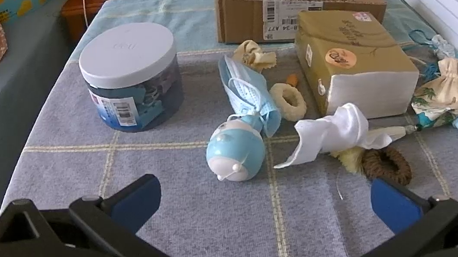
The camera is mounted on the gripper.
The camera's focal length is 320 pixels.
Should I tell a person facing the camera to turn to their right from the white-lidded jar to find the blue-white round toy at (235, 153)?
A. yes B. no
Answer: B. no
In top-left-origin pixel coordinates, would checking whether the y of the white-lidded jar exceeds the y of the blue-white round toy return true?
A. yes B. no
Answer: B. no
To tow the white-lidded jar toward the nearer side edge of the picture, do you pull it left?
A. no B. yes
Answer: B. yes
Reading the image line by line, starting at the top like a page of text, which of the white-lidded jar or the blue-white round toy comes later?
A. the white-lidded jar B. the blue-white round toy
Answer: B. the blue-white round toy
